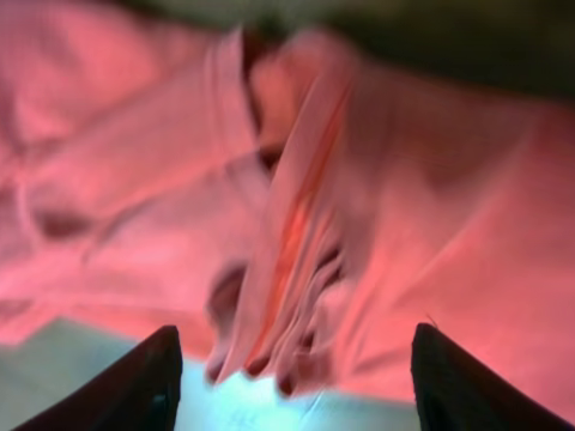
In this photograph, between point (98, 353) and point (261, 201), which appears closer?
point (261, 201)

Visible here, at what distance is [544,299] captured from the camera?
0.522 feet

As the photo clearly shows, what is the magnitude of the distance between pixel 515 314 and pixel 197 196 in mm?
143

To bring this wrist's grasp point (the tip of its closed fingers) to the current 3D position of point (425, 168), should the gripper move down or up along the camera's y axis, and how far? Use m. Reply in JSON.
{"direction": "up", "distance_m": 0.053}

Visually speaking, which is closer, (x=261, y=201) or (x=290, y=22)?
(x=261, y=201)

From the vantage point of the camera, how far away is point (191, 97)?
15.7cm

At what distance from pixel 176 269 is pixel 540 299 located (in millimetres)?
156

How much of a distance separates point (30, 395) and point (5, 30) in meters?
0.213

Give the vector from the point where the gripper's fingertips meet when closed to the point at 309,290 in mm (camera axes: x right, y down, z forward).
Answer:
(8, -3, 70)

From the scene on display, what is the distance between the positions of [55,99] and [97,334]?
133 mm

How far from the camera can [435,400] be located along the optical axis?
8.0 centimetres

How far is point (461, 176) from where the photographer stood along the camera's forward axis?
150 mm

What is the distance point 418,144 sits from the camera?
0.497ft

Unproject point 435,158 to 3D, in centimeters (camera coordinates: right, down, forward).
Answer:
(5.8, -2.2, 15.1)

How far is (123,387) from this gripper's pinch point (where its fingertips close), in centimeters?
4.2

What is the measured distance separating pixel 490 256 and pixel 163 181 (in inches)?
5.45

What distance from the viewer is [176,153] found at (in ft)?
0.527

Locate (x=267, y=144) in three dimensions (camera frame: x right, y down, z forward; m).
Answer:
(-0.008, -0.028, 0.152)

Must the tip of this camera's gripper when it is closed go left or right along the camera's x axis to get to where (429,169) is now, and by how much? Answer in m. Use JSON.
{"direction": "right", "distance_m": 0.054}

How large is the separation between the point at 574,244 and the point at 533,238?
0.63 inches

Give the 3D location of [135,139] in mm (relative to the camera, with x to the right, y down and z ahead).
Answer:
(-64, -32, 166)

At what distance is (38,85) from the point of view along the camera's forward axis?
18.6 centimetres

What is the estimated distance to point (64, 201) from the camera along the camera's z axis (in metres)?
0.178

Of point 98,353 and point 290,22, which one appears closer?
point 290,22

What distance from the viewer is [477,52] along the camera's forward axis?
16.9cm

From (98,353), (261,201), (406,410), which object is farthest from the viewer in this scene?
(98,353)

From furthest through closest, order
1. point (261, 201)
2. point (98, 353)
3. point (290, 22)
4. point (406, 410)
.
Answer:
point (98, 353), point (406, 410), point (290, 22), point (261, 201)
